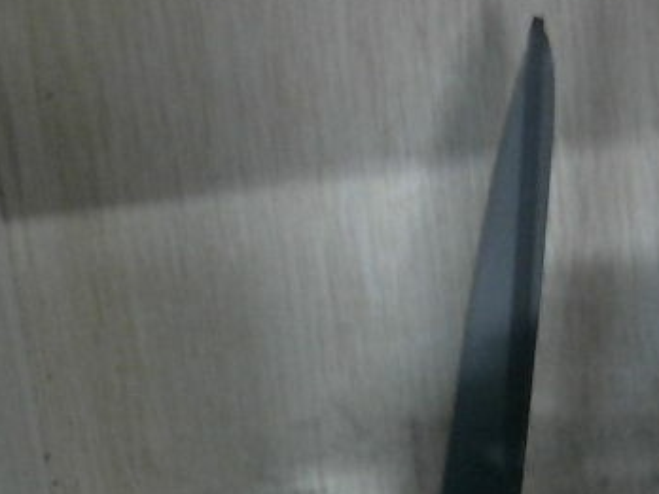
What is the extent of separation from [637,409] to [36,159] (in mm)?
113

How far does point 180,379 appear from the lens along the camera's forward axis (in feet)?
0.507

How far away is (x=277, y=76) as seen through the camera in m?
0.151

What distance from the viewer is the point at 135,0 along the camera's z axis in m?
0.151

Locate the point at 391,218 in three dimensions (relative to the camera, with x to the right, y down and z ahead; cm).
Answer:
(1.1, -0.5, 15.2)

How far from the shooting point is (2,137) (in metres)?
0.153

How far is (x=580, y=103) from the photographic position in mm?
151

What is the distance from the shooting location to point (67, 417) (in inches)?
6.12

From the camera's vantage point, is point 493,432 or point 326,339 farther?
point 326,339

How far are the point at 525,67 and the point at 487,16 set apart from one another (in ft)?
0.063

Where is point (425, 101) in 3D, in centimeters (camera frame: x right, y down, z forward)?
(1.6, -2.5, 15.1)

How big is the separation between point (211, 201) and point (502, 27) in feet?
0.188

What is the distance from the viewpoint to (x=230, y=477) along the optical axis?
15.5 cm

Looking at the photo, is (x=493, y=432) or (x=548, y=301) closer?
(x=493, y=432)

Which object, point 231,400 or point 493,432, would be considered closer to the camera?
point 493,432

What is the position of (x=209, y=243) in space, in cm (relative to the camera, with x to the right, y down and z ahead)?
(-2.1, -0.1, 15.3)

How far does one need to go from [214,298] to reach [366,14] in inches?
2.14

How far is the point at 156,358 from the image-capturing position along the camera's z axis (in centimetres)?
15.4

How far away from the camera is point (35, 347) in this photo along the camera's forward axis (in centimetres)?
15.5

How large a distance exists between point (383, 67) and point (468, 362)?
53mm

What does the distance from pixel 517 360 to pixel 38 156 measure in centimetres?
8.6
